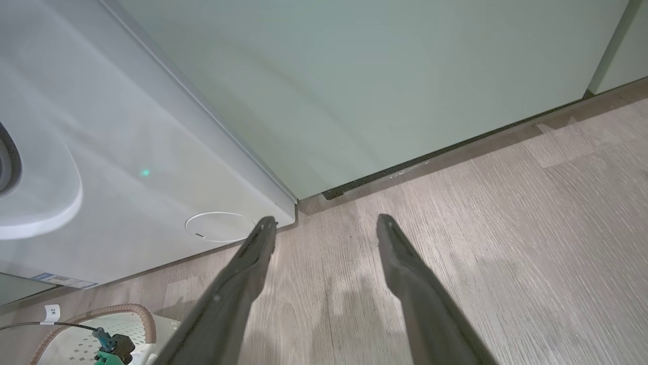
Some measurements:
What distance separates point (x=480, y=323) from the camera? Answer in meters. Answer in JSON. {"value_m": 0.297}
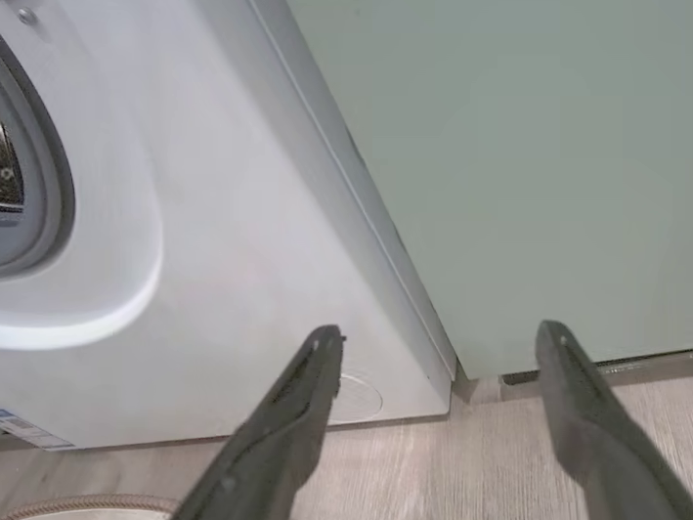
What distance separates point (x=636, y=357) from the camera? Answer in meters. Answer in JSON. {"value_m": 0.391}
